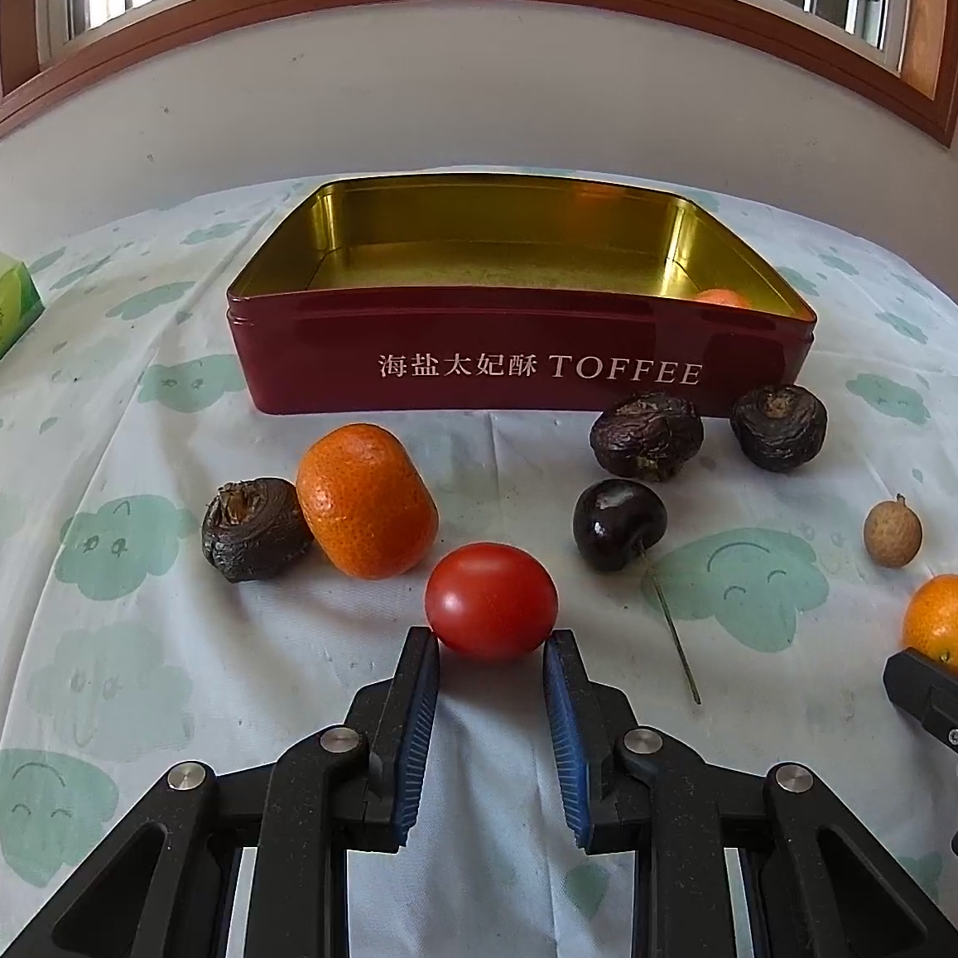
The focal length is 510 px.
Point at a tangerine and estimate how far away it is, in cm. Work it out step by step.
Location: (368, 505)
Edges: (327, 435), (403, 571)
Size in the image = √((403 - 327)² + (571 - 435)²) = 156 px
Actual size ≈ 4.0 cm
Depth = focal length · actual size / size in the image = 510 · 4.0 / 156 = 13.1 cm
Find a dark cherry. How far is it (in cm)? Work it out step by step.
Location: (620, 516)
Edges: (578, 548), (653, 491)
Size in the image = √((653 - 578)² + (548 - 491)²) = 94 px
Actual size ≈ 2.7 cm
Depth = focal length · actual size / size in the image = 510 · 2.7 / 94 = 14.6 cm
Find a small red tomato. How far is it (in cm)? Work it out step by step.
Location: (492, 602)
Edges: (425, 601), (557, 601)
Size in the image = 557 - 425 = 132 px
Actual size ≈ 3.1 cm
Depth = focal length · actual size / size in the image = 510 · 3.1 / 132 = 12.0 cm
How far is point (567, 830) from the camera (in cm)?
10.1
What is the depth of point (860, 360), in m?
0.250
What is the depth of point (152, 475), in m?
0.164
